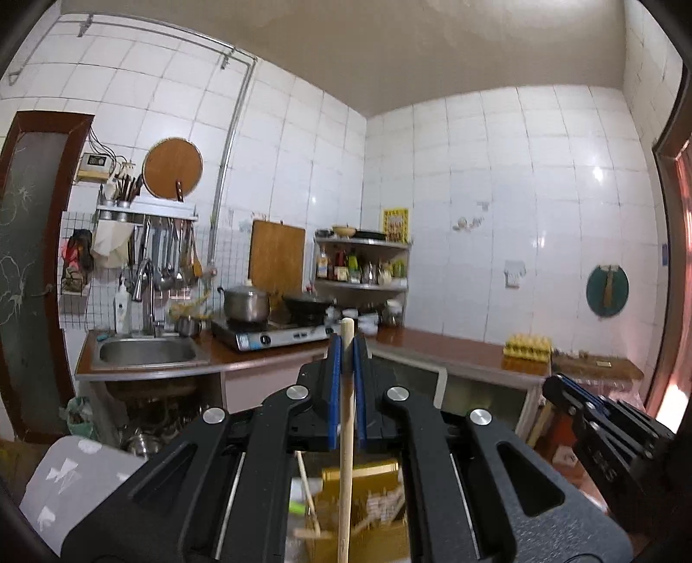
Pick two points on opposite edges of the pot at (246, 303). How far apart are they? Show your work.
Actual span ≈ 18.8 cm
Opposite edges: (241, 285), (250, 323)
Span in the image = √((250 - 241)² + (323 - 285)²) = 39 px
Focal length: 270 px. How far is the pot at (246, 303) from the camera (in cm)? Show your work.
Distance = focal length · actual span / span in the image = 270 · 18.8 / 39 = 130.2 cm
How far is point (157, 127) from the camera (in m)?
1.060
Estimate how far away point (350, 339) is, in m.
0.117
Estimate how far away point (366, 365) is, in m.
0.093
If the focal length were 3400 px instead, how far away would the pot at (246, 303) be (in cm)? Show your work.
Distance = focal length · actual span / span in the image = 3400 · 18.8 / 39 = 1639.0 cm
